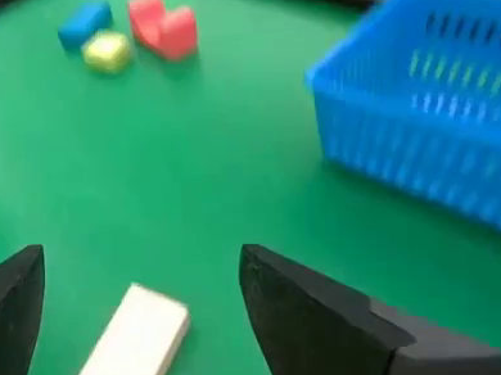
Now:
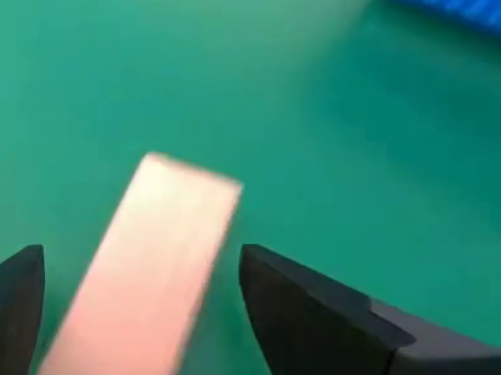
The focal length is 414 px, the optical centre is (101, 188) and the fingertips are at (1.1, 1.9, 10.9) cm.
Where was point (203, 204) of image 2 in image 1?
[163, 318]
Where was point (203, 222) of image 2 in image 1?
[163, 330]
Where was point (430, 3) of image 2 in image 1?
[356, 167]
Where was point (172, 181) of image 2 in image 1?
[146, 301]
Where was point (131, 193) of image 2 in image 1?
[120, 307]
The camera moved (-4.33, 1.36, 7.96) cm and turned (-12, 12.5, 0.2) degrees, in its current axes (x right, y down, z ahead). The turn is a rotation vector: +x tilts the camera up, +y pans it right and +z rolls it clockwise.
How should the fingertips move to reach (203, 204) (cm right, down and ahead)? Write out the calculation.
In image 1: (163, 318)
Lens distortion: small
Without the rotation = (163, 318) rotated by (12, -12.5, -0.2) degrees = (71, 226)
Parallax in x = 71 - 203 = -132 px
Pixels from centre = 71 - 101 = -30 px
Depth = (focal length * move right - pixels from centre * move ahead) / parallax = (414 * (-4.33) - (-30) * 7.96) / (-132) = (-1792.62 - (-238.8)) / (-132) = -1553.82 / (-132) = 11.8 cm
Right of the camera = (x - centre x) * depth / focal length = (203 - 101) * 11.8 / 414 = 2.9 cm
Down from the camera = (y - centre y) * depth / focal length = (204 - 188) * 11.8 / 414 = 0.5 cm
Offset = (right, down, depth) - fingertips = (2.9, 0.5, 11.8) - (1.1, 1.9, 10.9) = (1.8, -1.4, 0.9) cm
Between the fingers? maybe
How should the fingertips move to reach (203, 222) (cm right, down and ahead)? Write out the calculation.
In image 1: (163, 330)
Lens distortion: small
Without the rotation = (163, 330) rotated by (12, -12.5, -0.2) degrees = (71, 237)
Parallax in x = 71 - 203 = -132 px
Pixels from centre = 71 - 101 = -30 px
Depth = (focal length * move right - pixels from centre * move ahead) / parallax = (414 * (-4.33) - (-30) * 7.96) / (-132) = (-1792.62 - (-238.8)) / (-132) = -1553.82 / (-132) = 11.8 cm
Right of the camera = (x - centre x) * depth / focal length = (203 - 101) * 11.8 / 414 = 2.9 cm
Down from the camera = (y - centre y) * depth / focal length = (222 - 188) * 11.8 / 414 = 1.0 cm
Offset = (right, down, depth) - fingertips = (2.9, 1.0, 11.8) - (1.1, 1.9, 10.9) = (1.8, -0.9, 0.9) cm
Between the fingers? maybe
